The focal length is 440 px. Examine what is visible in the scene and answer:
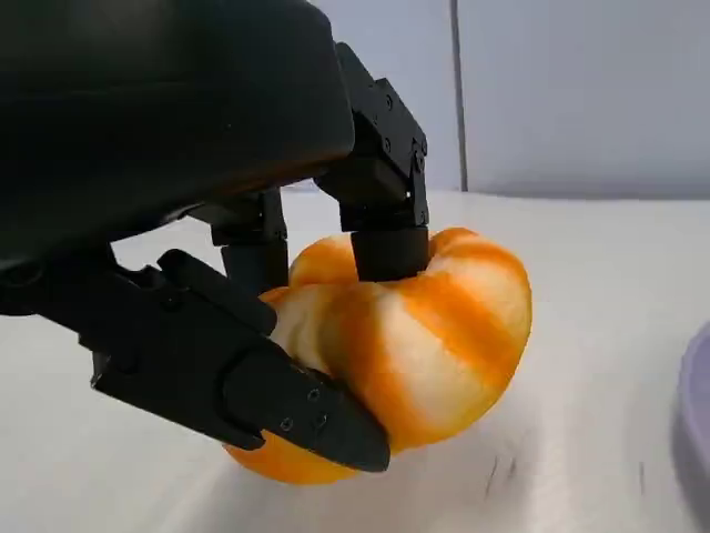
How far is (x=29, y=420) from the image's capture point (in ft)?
0.777

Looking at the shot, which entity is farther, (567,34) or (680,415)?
(567,34)

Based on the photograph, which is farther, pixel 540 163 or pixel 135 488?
pixel 540 163

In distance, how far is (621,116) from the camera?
0.371 metres

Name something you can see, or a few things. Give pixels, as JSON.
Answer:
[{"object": "orange-striped bread roll", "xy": [422, 334]}]

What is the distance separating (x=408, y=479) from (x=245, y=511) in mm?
65

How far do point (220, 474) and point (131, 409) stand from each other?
79mm

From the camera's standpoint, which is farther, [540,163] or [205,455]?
[540,163]

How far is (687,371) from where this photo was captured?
18.1cm

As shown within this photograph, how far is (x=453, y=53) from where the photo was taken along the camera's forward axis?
40.2cm

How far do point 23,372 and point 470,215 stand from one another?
0.358m

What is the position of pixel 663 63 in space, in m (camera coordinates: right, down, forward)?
(0.238, -0.161, 0.339)

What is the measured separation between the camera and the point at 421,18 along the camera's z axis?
39.4 cm

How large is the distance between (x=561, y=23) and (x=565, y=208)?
0.151 meters

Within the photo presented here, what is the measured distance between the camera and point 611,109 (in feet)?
1.219

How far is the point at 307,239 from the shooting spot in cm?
41.4

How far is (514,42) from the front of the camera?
372mm

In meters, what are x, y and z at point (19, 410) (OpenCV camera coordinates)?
(-0.195, 0.081, 0.246)
